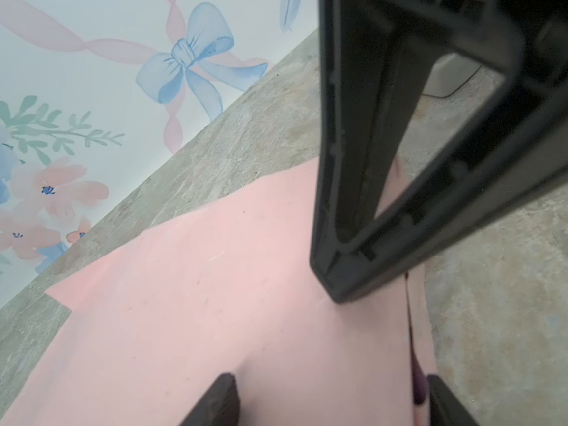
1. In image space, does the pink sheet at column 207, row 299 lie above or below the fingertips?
Above
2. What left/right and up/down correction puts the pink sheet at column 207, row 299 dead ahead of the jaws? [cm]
Left: 4.7 centimetres, up: 0.1 centimetres
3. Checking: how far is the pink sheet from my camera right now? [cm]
Around 12.3 centimetres
